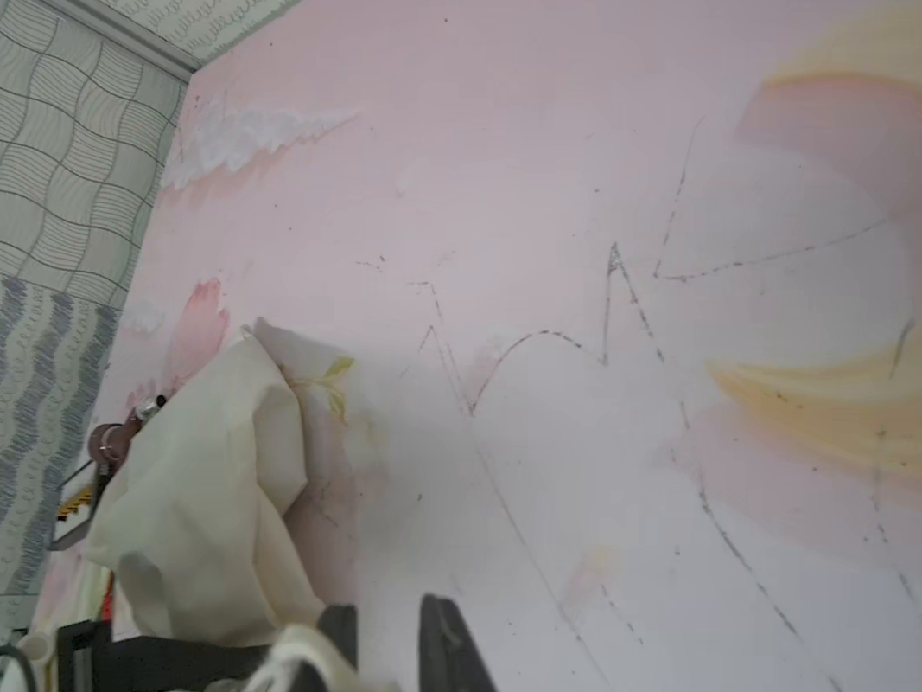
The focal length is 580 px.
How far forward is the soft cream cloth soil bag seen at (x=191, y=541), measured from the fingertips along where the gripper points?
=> 0.158 m
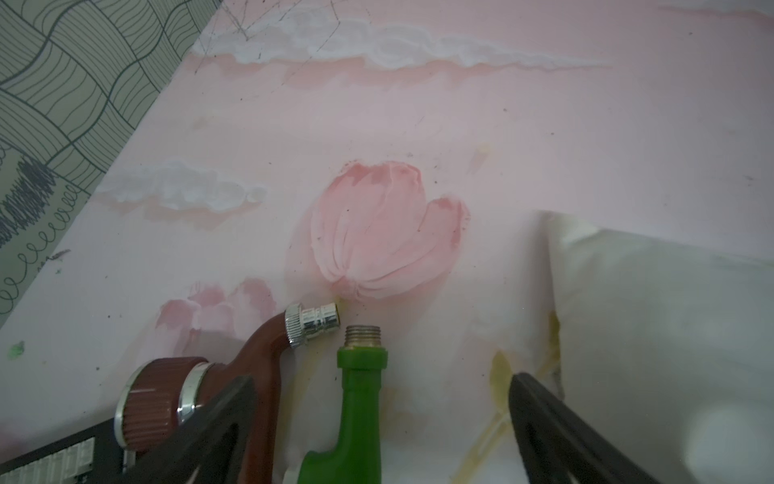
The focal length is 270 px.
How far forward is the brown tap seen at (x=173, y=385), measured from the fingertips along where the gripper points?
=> 0.022 m
